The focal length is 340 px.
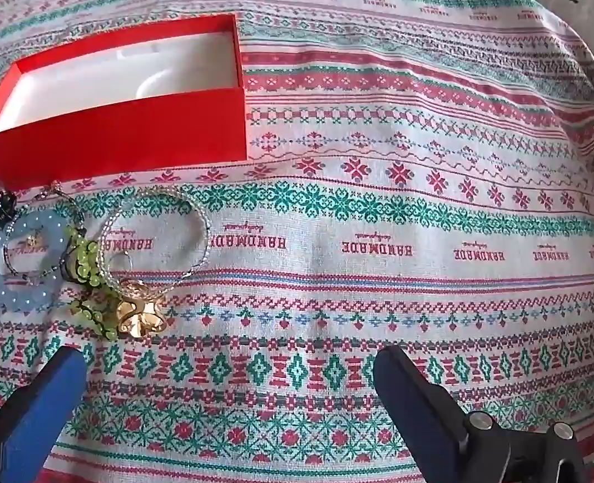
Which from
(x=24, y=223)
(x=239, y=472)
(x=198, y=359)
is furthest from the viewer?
(x=24, y=223)

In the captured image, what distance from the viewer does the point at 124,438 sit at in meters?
0.11

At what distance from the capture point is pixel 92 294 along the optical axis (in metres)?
0.16

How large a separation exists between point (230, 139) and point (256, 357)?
0.398 ft

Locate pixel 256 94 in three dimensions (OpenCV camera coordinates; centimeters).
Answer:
(-2.7, -11.1, 24.0)

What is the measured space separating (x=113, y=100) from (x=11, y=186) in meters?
0.10

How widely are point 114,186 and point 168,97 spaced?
7.0cm

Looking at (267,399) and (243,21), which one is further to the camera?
(243,21)

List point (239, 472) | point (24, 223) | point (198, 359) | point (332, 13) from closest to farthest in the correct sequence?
point (239, 472)
point (198, 359)
point (24, 223)
point (332, 13)

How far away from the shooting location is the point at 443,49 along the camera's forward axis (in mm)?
296

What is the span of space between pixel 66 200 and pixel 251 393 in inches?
6.32

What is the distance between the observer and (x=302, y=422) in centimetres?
13.2

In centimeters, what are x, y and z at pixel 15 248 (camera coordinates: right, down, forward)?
(-17.6, 0.3, 16.2)

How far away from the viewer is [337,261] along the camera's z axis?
0.588 feet

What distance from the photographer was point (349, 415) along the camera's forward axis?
0.454 feet

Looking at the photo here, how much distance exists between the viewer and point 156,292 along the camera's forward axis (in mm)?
157

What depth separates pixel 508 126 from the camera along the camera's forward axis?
9.76 inches

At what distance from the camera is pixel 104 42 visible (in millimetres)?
189

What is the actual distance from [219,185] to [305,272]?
0.07 metres

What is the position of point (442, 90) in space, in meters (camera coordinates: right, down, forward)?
(0.130, -0.127, 0.255)

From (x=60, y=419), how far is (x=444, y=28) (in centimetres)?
45.3

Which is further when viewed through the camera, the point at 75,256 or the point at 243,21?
the point at 243,21

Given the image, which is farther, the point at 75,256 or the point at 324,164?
the point at 324,164
